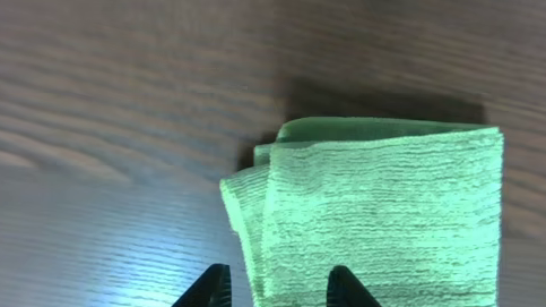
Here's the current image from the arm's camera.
<question>What is the true 3D distance from the spot at pixel <328, 186> to the spot at pixel <275, 96>?
A) 14.0 centimeters
B) 1.8 centimeters
C) 3.5 centimeters
D) 7.0 centimeters</question>
<answer>D</answer>
<question>quick check: the spot at pixel <336, 162> or the spot at pixel <545, 222> closer to cam?
A) the spot at pixel <545, 222>
B) the spot at pixel <336, 162></question>
<answer>B</answer>
<question>depth of the spot at pixel <166, 37>
A) 14.6 centimeters
B) 38.1 centimeters
C) 23.6 centimeters
D) 9.1 centimeters</question>
<answer>C</answer>
<question>what's the gap in depth from the spot at pixel <291, 204> to the spot at pixel <275, 96>
A) 3.1 centimeters
B) 1.6 centimeters</question>
<answer>A</answer>
<question>Camera distance of the spot at pixel <328, 186>?
A) 56.0 centimeters
B) 34.3 centimeters
C) 21.0 centimeters
D) 91.5 centimeters</question>
<answer>C</answer>
